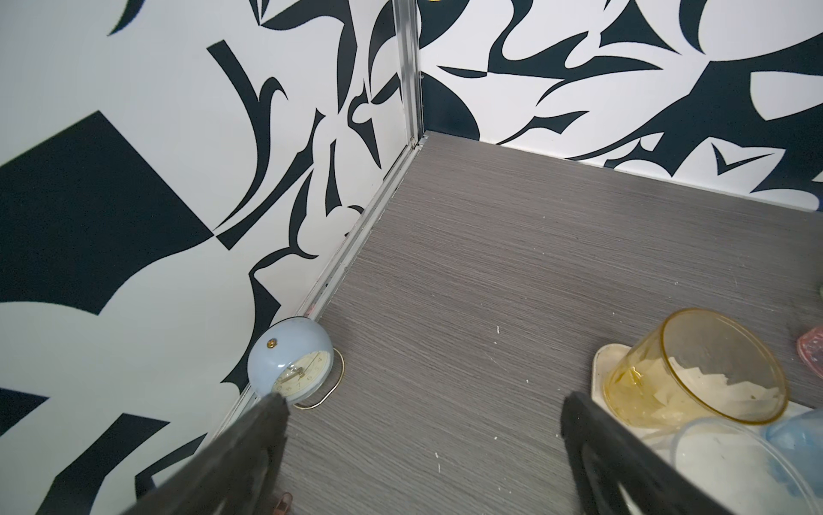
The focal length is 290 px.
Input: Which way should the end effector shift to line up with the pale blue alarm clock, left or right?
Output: left
